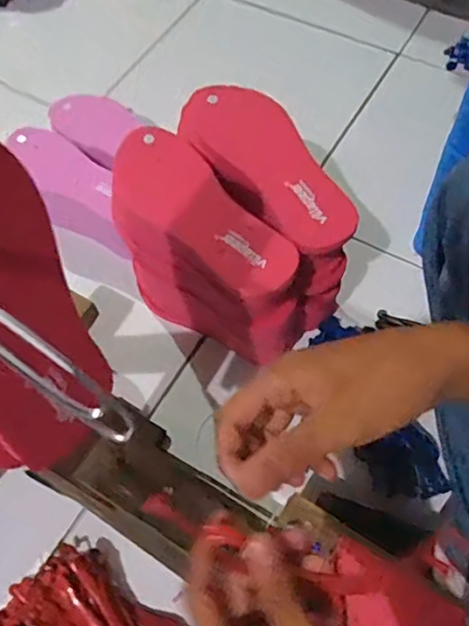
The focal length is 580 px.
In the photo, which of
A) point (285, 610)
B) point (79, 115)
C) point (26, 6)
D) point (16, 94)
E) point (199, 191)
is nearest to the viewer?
point (285, 610)

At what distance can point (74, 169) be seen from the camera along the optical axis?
77.9 cm

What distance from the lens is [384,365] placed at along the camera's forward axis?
0.923 ft

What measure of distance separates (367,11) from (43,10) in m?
0.605

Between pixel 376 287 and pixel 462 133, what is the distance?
23.2cm

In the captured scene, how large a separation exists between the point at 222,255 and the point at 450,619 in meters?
0.394

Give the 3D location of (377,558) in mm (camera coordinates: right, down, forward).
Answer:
(136, 233, 539)

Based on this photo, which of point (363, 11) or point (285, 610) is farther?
point (363, 11)

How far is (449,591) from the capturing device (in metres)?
0.526

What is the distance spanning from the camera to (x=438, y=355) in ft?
0.936

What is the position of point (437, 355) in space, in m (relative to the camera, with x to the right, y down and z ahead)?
(0.101, 0.021, 0.285)

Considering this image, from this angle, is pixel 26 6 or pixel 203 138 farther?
pixel 26 6

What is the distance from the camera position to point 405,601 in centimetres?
51.5

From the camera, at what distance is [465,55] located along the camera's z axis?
2.057 ft

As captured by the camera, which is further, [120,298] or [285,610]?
[120,298]

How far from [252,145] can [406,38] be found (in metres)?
0.561

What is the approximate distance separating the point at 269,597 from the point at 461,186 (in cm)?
32.2

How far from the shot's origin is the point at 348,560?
536 mm

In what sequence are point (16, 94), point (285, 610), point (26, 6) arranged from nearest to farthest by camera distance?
1. point (285, 610)
2. point (16, 94)
3. point (26, 6)

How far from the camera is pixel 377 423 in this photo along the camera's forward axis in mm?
279

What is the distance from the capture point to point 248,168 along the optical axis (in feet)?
1.983

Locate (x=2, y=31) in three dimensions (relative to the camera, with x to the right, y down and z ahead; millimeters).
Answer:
(-428, -519, 1081)

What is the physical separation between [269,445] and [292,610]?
0.279 ft
